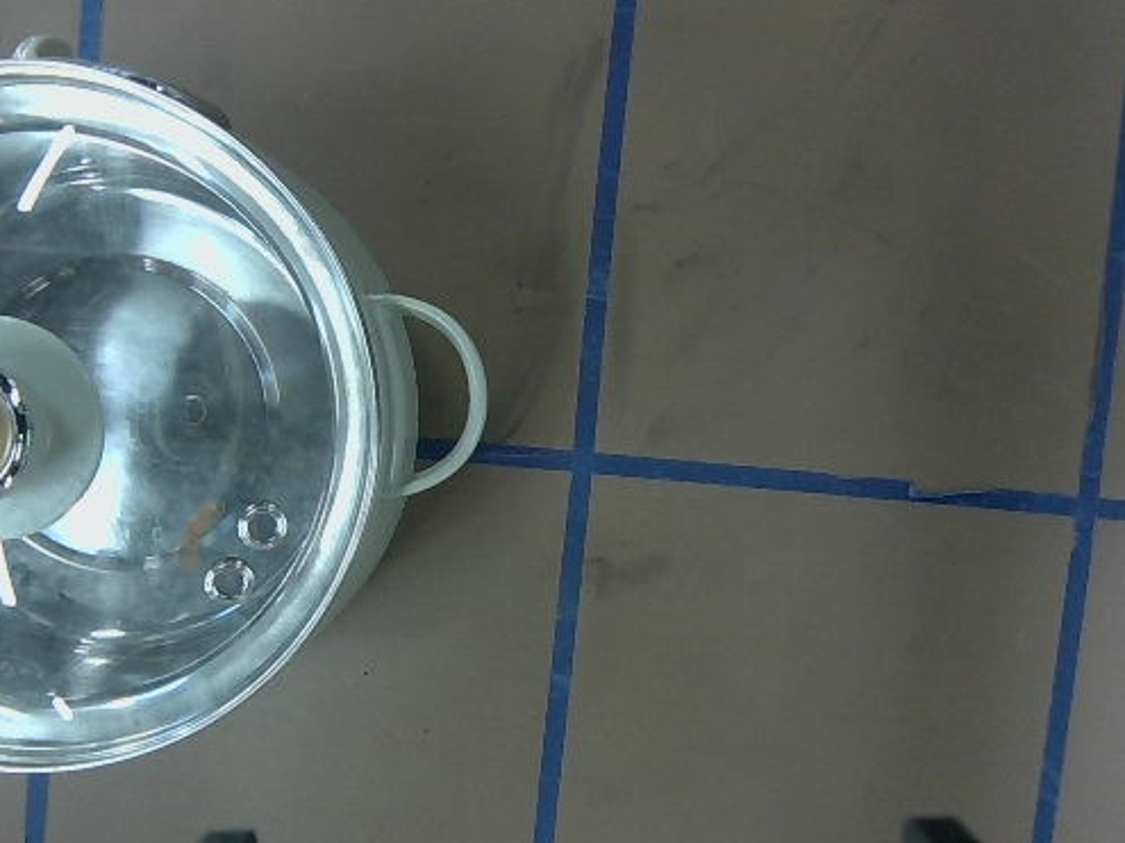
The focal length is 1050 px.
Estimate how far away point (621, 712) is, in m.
0.495
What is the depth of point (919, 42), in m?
0.472
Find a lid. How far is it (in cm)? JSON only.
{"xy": [71, 410], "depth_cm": 32.0}
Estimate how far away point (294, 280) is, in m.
0.365
